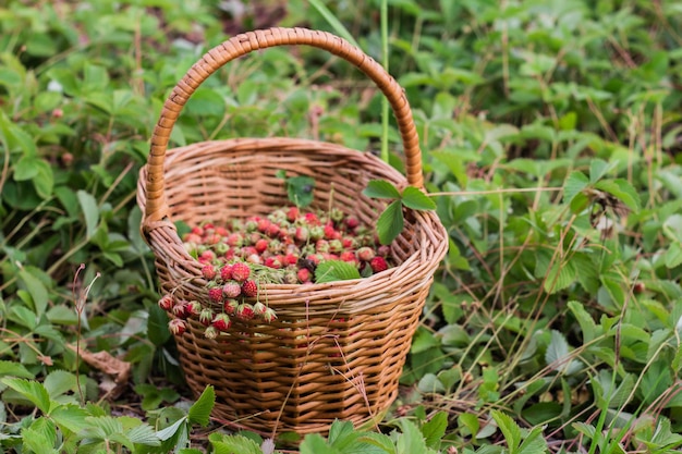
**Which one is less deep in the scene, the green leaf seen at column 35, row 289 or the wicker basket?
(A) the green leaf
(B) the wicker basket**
B

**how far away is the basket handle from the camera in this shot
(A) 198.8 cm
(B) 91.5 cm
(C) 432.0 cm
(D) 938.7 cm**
B

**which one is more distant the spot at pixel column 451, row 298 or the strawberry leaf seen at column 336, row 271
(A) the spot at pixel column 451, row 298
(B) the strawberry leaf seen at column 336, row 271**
A

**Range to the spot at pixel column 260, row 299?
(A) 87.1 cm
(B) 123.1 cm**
A

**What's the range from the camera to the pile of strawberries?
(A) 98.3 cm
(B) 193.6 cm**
A

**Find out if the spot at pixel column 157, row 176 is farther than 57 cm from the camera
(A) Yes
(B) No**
A

